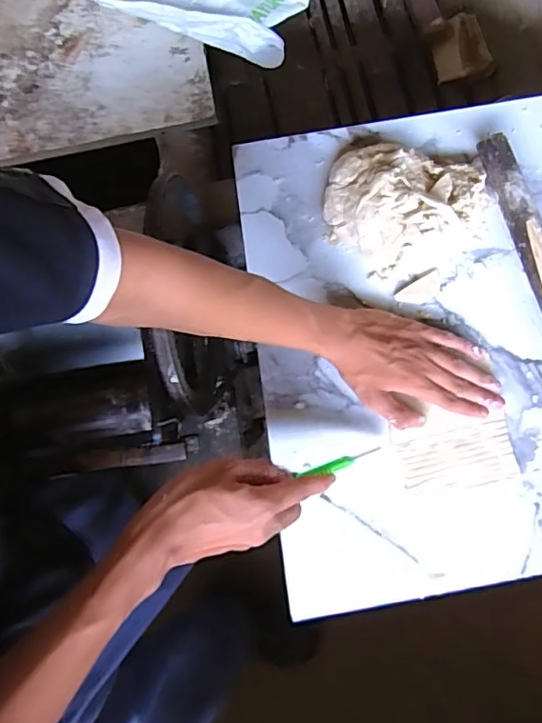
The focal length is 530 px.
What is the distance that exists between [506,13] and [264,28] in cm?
45.0

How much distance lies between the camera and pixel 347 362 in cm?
52.5

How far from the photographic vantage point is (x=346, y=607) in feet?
1.836

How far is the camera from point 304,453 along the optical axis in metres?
0.574

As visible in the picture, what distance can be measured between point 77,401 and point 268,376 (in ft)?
0.630

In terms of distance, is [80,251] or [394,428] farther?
[394,428]

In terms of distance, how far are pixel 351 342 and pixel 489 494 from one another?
201 millimetres

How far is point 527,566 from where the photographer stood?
0.537 meters

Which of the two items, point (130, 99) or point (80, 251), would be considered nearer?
point (80, 251)

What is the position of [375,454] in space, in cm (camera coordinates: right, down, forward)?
(10.9, 8.0, 55.5)

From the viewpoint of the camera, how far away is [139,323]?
15.06 inches

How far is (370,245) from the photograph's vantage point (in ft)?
1.747

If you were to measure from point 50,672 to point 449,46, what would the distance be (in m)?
1.049

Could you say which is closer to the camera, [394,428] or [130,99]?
[394,428]

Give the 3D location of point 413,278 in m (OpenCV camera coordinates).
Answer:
(0.157, -0.097, 0.553)

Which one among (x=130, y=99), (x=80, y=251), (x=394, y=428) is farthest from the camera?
(x=130, y=99)

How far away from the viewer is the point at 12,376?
23.68 inches

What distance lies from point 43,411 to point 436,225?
0.438m

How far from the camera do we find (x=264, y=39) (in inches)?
28.89

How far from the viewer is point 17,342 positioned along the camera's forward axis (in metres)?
0.589

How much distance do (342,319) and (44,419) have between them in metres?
0.315

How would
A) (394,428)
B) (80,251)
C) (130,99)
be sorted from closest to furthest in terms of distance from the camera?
(80,251)
(394,428)
(130,99)

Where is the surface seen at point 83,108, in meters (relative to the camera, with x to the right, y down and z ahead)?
(-0.297, -0.417, 0.817)
